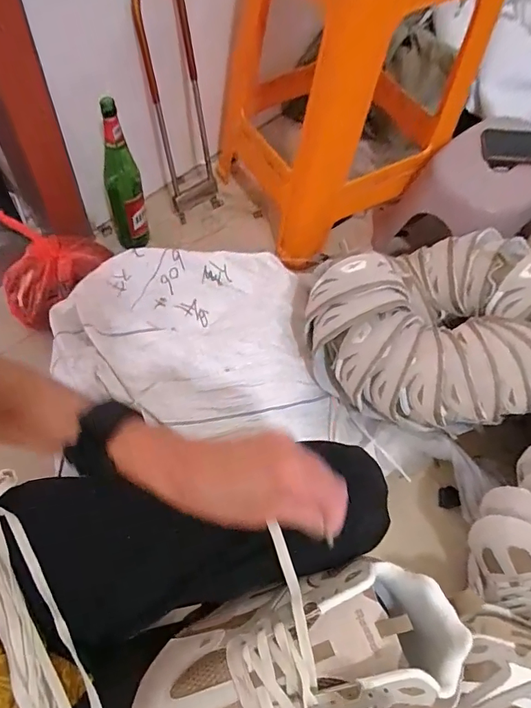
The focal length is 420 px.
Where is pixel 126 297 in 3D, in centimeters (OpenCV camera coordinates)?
(-25.5, -8.3, 76.3)

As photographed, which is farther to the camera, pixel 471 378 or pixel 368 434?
pixel 368 434

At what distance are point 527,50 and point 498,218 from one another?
0.451m

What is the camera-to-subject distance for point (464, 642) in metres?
0.301

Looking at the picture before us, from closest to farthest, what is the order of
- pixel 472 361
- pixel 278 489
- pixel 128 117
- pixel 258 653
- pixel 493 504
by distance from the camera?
pixel 278 489, pixel 258 653, pixel 493 504, pixel 472 361, pixel 128 117

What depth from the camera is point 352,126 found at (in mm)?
848

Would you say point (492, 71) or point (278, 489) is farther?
point (492, 71)

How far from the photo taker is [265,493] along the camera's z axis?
0.245 meters

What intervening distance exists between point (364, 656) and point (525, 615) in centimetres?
41.6

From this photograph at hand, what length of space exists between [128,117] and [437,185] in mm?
672

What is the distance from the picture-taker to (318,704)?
25.6 cm

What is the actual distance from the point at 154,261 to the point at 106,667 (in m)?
0.646

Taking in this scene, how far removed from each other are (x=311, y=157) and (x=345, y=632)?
78.6 centimetres

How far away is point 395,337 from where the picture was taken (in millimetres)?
706

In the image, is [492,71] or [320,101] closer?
[320,101]

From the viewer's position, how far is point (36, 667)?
0.248 m

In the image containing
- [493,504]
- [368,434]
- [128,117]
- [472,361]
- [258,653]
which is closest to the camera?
[258,653]

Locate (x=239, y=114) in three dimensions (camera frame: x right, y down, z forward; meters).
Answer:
(-0.076, -0.474, 1.035)

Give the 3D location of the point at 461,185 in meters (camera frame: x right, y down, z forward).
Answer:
(0.349, -0.282, 0.954)

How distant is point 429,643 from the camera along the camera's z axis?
0.305m

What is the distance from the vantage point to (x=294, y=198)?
92.7 centimetres

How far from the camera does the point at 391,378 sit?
2.294 feet

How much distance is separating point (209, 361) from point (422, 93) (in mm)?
900
